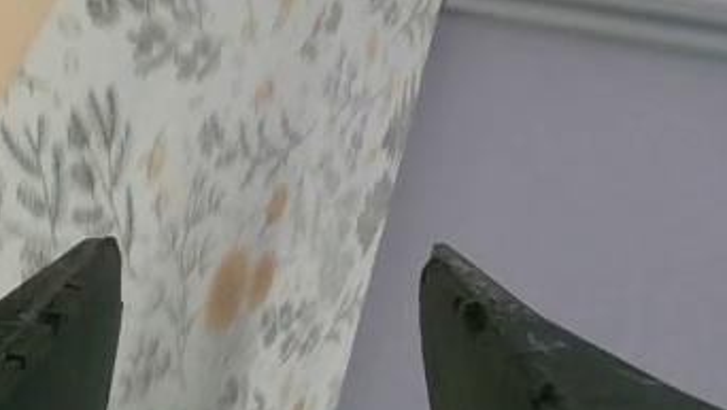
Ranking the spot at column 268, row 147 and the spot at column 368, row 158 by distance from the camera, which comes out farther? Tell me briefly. The spot at column 368, row 158, I'd say.
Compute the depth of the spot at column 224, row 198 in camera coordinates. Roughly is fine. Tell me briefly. Its depth is about 15 inches.
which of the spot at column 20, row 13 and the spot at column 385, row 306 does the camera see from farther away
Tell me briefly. Looks like the spot at column 385, row 306.
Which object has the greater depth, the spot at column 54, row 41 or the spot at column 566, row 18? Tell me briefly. the spot at column 566, row 18
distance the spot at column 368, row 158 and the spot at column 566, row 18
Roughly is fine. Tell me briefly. Close to 7 inches.
